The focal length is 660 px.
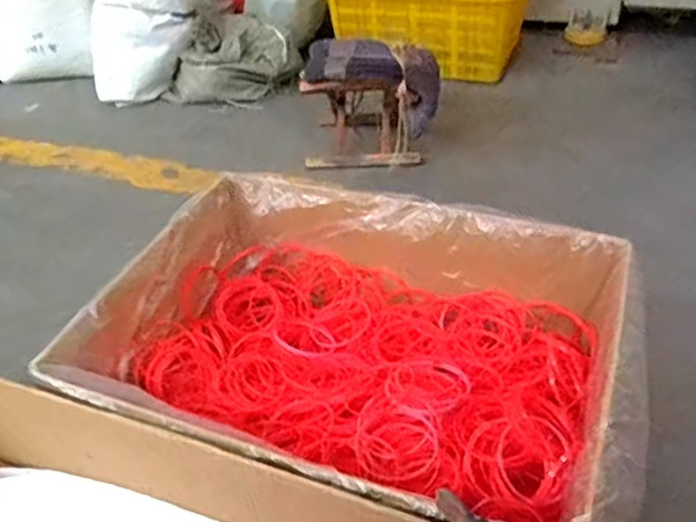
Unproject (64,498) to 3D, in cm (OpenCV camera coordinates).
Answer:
(-32.2, 27.0, 74.8)

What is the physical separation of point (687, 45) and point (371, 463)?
1752 mm

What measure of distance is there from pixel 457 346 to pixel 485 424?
114 millimetres

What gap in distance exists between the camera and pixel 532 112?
1.75m

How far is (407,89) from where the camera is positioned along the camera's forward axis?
1487mm

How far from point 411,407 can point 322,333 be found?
0.22 m

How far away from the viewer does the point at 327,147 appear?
170.3cm

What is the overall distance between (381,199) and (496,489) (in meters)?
0.41

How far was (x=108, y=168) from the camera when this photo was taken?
5.318ft

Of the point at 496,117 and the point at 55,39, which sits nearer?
the point at 496,117

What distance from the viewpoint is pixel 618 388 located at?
2.108 feet

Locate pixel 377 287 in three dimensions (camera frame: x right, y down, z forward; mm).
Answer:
(43, 39, 968)

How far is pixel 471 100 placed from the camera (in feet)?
5.81

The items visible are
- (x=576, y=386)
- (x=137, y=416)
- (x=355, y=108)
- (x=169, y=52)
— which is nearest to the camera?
(x=137, y=416)

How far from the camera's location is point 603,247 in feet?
2.67

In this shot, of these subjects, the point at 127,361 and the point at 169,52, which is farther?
the point at 169,52

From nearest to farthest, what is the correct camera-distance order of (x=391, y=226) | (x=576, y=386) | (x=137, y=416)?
(x=137, y=416) → (x=576, y=386) → (x=391, y=226)

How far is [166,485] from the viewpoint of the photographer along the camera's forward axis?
664 millimetres

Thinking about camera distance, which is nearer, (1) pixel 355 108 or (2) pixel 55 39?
(1) pixel 355 108

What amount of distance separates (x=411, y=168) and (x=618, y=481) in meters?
1.09

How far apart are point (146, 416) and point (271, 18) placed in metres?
1.56

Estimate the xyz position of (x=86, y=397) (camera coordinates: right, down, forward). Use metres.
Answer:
(-0.261, 0.136, 0.657)

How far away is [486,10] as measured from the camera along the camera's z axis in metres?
1.72
